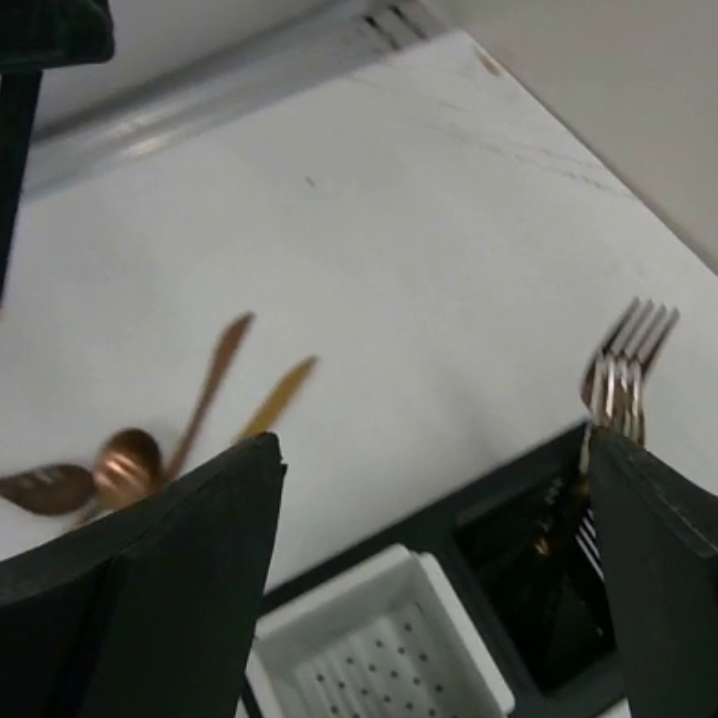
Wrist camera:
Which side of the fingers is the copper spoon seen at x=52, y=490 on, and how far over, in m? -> left by 0.240m
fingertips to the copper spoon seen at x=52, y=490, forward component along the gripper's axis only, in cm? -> 13.4cm
